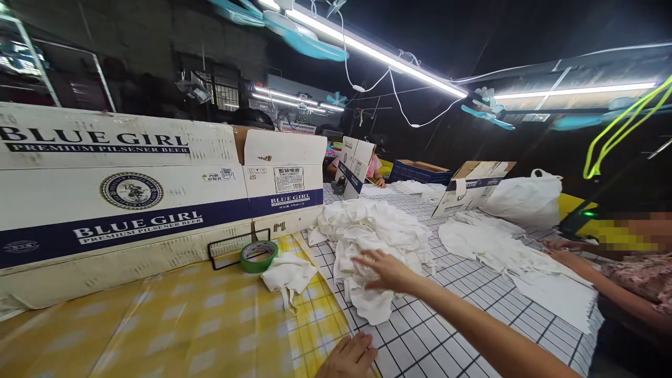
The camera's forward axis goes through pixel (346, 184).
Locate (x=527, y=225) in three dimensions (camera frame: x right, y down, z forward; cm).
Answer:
(125.0, 37.3, 115.1)

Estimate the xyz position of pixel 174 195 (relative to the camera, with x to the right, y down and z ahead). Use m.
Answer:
(-0.376, 0.029, 0.362)

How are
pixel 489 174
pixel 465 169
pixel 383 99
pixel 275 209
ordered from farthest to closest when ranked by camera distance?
pixel 383 99 → pixel 489 174 → pixel 465 169 → pixel 275 209

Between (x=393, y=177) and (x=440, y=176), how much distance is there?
69.5 centimetres

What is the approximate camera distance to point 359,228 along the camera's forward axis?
0.551 meters

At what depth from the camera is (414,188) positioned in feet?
4.965

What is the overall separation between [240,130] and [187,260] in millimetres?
474

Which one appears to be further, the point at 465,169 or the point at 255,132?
the point at 465,169

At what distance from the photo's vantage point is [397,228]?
0.577 meters

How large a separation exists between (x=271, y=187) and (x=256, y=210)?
99 mm

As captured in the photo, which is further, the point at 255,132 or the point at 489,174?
the point at 489,174

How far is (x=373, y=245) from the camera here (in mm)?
511

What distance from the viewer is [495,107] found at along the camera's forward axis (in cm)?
108.5

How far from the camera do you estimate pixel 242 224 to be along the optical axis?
47.1cm

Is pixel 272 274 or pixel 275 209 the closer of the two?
pixel 272 274

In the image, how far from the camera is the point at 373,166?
1673 millimetres

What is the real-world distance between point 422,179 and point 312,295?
90.16 inches

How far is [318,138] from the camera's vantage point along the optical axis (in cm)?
51.4

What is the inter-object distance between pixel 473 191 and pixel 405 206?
44.6cm

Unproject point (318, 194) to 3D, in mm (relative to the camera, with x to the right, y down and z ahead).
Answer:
(-105, 44, 603)

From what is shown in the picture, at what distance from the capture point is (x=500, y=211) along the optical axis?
1.235 metres

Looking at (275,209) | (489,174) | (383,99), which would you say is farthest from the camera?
(383,99)

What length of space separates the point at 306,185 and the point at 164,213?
34.1 centimetres
